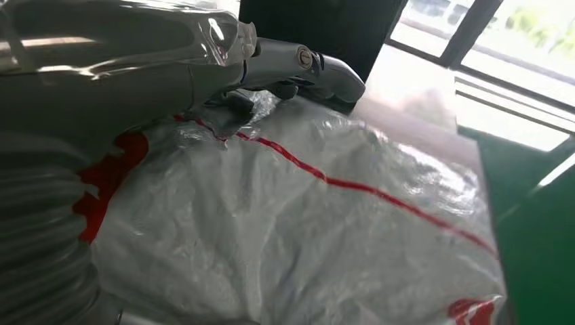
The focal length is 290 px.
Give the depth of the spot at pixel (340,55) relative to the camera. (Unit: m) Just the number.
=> 0.27
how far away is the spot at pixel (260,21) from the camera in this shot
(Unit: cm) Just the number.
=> 27
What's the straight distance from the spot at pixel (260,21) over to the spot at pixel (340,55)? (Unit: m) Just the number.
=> 0.08
